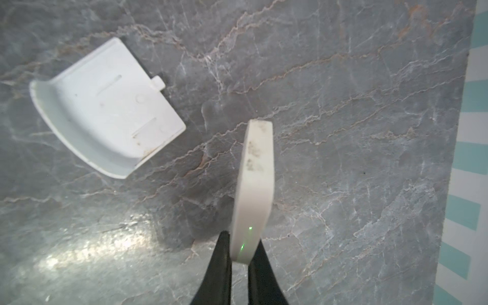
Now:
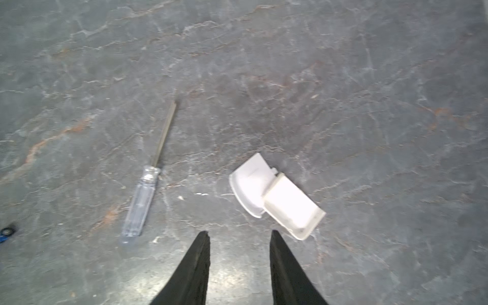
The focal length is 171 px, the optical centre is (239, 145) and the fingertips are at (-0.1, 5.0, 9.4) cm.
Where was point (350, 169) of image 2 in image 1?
[295, 90]
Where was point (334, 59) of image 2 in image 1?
out of view
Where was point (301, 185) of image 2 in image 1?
[214, 114]
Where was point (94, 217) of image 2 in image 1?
out of view
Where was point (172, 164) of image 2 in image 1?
out of view
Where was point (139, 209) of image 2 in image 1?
out of view
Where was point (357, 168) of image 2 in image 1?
[305, 88]
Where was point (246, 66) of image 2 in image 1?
out of view
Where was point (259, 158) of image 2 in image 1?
[125, 55]
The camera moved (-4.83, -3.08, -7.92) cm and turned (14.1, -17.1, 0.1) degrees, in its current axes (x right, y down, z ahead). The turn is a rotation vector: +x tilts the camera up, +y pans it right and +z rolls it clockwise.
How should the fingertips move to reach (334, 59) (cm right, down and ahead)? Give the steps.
Same point in image 1: out of view, so can't triangulate
Estimated depth ≈ 18.6 cm
Right of the camera ≈ 10.3 cm
Down from the camera ≈ -8.8 cm
Offset = (right, down, depth) - fingertips = (10.3, -8.8, 18.6) - (-0.1, 5.0, 9.4) = (10.4, -13.8, 9.2) cm
Between the fingers? no
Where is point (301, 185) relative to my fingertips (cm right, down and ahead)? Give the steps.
Same point in image 1: (214, 114)
Lens distortion: small
Corrected for the turn = (214, 114) rotated by (-14.1, 17.1, -0.1) degrees = (266, 157)
Parallax in x = 266 - 301 = -35 px
Pixels from centre = 266 - 239 = 27 px
Depth = (focal length * move right - pixels from centre * move ahead) / parallax = (171 * (-4.83) - 27 * (-7.92)) / (-35) = (-825.93 - (-213.84)) / (-35) = -612.09 / (-35) = 17.5 cm
Right of the camera ≈ 6.2 cm
Down from the camera ≈ 3.8 cm
Offset = (right, down, depth) - fingertips = (6.2, 3.8, 17.5) - (-0.1, 5.0, 9.4) = (6.3, -1.2, 8.1) cm
Between the fingers? no
